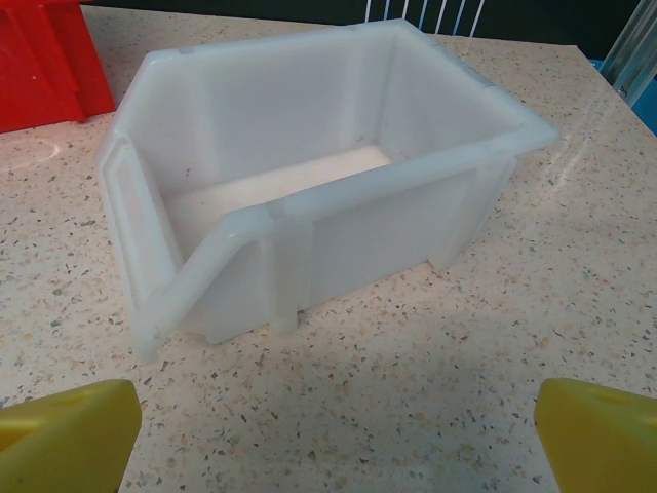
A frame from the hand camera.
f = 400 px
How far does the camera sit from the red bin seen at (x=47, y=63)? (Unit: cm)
~23.6 cm
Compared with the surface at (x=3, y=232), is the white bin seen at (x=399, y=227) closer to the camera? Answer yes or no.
yes
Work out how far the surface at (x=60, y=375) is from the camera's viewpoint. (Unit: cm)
~16.4 cm
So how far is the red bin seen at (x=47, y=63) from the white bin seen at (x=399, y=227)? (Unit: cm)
~23.1 cm
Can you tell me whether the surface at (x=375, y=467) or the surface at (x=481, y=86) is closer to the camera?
the surface at (x=375, y=467)
